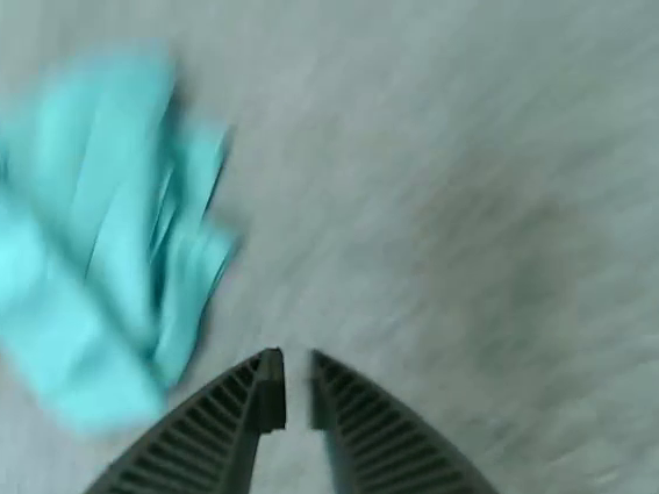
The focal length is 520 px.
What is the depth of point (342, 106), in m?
0.290
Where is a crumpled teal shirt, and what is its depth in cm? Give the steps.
Location: (86, 280)
Edge pixels: (90, 59), (90, 429)
Size in pixels = 429 − 59 = 370 px
Real size ≈ 19.9 cm
Distance = focal length × real size ÷ size in pixels = 520 × 19.9 ÷ 370 = 28.0 cm
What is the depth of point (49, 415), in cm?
27.4
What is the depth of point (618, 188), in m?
0.291
